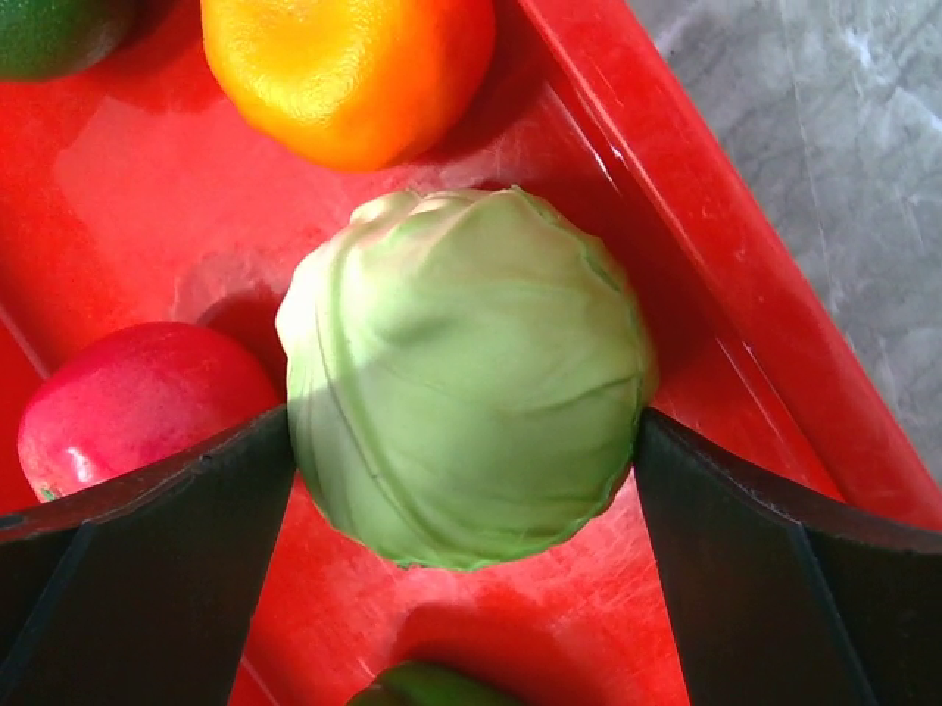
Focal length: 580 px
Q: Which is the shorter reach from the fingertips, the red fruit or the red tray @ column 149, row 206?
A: the red fruit
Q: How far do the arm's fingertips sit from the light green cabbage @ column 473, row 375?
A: 3.0 centimetres
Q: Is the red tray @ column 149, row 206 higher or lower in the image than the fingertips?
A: higher
